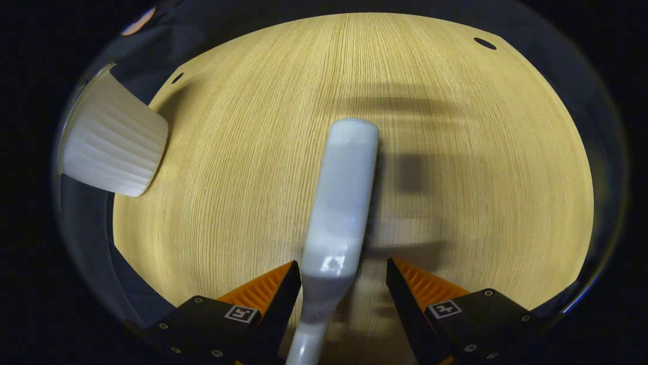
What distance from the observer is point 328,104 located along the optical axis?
0.624 ft

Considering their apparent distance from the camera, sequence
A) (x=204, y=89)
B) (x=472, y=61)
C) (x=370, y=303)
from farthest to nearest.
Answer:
(x=204, y=89), (x=472, y=61), (x=370, y=303)

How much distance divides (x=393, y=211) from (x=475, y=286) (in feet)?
0.390

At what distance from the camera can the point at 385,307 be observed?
4.89 inches

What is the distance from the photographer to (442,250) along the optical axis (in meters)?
0.126

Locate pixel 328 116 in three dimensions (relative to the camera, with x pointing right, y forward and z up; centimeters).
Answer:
(0.4, 18.5, 7.6)

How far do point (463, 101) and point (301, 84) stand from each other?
7.72 inches

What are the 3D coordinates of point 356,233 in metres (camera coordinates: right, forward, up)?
(0.021, 0.120, -0.038)

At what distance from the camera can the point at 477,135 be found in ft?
0.465

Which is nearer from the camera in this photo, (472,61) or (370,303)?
(370,303)

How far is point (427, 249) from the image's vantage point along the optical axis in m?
0.130

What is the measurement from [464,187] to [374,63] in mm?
198

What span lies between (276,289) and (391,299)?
0.313 ft

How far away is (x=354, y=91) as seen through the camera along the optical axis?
0.618ft

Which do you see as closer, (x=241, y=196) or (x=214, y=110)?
(x=241, y=196)

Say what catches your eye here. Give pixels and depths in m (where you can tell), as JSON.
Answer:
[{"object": "table", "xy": [239, 158], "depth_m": 0.198}, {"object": "broom", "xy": [337, 212]}, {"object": "bin", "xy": [113, 139]}]

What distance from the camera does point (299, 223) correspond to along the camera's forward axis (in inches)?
6.39

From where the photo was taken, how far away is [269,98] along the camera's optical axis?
215 millimetres
